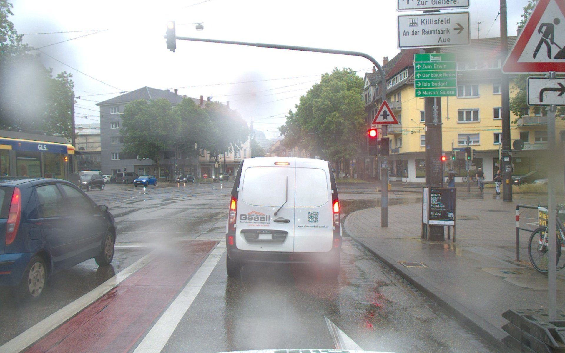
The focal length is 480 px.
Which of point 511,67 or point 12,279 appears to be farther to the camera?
point 12,279

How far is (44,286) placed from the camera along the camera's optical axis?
5.66m

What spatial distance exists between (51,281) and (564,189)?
35096 millimetres

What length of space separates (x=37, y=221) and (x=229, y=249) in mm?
2477

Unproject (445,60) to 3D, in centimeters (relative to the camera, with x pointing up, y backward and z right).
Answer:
(258, -1138, 380)

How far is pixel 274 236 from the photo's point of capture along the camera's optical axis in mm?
6811

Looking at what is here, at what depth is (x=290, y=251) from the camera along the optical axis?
6.77 meters

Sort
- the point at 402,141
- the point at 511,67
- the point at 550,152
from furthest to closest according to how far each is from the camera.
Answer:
the point at 550,152, the point at 402,141, the point at 511,67

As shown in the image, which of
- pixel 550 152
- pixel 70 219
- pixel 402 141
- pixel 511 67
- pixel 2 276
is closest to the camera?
pixel 511 67

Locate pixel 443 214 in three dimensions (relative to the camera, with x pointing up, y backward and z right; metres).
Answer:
(-0.94, -11.59, 3.81)

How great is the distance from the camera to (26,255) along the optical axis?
5430 mm

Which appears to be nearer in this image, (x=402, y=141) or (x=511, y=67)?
(x=511, y=67)

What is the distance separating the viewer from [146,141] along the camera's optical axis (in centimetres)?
7656

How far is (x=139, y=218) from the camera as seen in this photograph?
665 inches

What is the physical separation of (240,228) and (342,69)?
6.40 meters

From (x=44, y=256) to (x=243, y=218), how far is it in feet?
8.47

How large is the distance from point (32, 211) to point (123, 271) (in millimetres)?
2249

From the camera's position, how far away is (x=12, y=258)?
535 centimetres

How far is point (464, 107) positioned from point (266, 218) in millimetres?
6876

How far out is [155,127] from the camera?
250 feet

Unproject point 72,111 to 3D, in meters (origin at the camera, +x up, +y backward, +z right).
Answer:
(9.28, -75.07, -33.88)

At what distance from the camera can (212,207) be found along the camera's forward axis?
6.80m

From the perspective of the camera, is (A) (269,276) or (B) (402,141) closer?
(A) (269,276)
